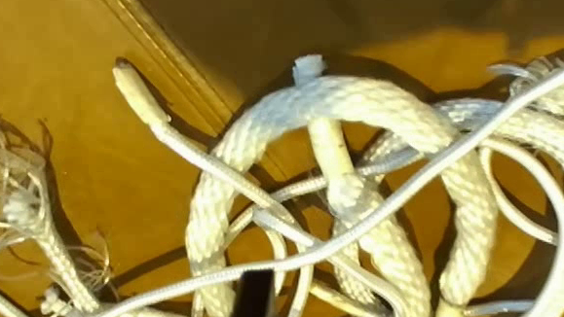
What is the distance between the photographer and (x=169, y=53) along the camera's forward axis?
0.304m

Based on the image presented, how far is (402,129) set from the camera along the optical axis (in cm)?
28.3

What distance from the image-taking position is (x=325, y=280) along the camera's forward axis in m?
0.348

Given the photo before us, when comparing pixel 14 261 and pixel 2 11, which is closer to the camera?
pixel 2 11

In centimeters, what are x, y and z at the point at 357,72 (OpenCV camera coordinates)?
(3.2, -3.6, 30.2)

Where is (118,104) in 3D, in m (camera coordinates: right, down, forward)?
(-0.069, -0.023, 0.316)

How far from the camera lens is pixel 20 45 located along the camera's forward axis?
0.305 m

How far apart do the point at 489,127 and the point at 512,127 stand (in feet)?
0.045

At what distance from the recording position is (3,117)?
31.9 cm

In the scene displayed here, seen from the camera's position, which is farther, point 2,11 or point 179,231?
point 179,231

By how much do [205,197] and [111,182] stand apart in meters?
0.046

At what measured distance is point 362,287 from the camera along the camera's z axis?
13.41 inches

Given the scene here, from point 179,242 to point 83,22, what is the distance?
0.361ft

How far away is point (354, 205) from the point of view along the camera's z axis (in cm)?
30.4

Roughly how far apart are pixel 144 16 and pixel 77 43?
31mm

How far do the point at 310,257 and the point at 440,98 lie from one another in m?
0.088

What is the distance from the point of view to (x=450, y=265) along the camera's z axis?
1.065 feet

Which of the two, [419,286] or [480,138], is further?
[419,286]

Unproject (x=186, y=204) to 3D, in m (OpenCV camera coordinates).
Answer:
(-0.044, 0.022, 0.338)

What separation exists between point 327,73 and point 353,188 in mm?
49

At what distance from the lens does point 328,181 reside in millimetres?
307
